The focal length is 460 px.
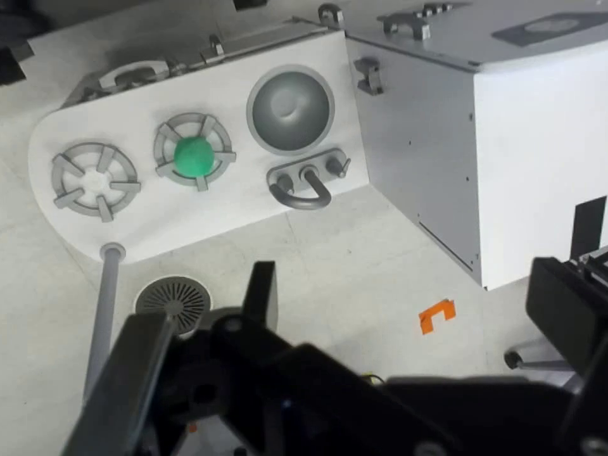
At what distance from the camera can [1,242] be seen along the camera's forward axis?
4.222 ft

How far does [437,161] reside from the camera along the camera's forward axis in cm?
60.6

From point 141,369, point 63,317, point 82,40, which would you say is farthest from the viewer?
point 63,317

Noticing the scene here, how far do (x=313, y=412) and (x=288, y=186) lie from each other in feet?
2.631

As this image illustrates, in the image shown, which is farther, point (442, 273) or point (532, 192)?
point (442, 273)

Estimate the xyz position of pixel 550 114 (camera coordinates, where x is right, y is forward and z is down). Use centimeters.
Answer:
(27.0, 49.8, -12.4)

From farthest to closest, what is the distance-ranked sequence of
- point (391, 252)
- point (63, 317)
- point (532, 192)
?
point (391, 252), point (63, 317), point (532, 192)

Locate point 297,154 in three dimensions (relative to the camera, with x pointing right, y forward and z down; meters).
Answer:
(-0.012, 0.865, -0.137)

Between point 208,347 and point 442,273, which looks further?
point 442,273

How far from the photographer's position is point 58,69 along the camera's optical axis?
1.123m

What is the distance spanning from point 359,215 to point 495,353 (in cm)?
102.0

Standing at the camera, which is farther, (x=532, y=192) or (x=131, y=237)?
(x=131, y=237)

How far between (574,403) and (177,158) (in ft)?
2.524

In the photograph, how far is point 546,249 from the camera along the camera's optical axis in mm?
592

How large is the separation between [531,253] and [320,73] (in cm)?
46.3

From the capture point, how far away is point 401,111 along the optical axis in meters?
0.671

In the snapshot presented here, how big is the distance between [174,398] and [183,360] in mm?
16

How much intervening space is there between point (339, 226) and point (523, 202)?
0.985 metres

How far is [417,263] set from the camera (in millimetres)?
1671

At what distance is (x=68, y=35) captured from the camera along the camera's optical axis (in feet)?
3.584

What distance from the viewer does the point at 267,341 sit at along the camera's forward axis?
0.363ft

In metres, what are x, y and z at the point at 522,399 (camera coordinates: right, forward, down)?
(0.044, 0.091, 0.034)

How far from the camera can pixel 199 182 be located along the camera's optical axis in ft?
2.713
